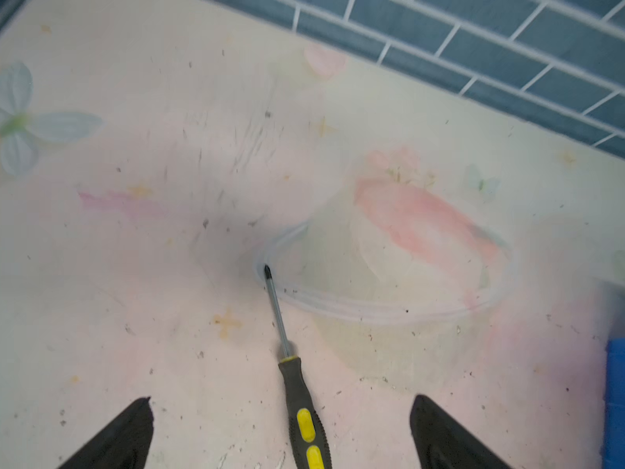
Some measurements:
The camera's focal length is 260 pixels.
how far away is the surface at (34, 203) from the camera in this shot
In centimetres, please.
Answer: 19.4
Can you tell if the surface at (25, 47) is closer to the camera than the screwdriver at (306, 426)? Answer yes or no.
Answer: no
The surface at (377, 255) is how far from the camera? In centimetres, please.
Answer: 26.7
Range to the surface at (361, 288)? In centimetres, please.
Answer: 25.0
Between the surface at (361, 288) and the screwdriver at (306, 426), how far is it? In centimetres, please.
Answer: 11.7
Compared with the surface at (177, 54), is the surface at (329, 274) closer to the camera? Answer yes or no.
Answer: yes
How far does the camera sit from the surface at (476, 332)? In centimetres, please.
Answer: 27.0
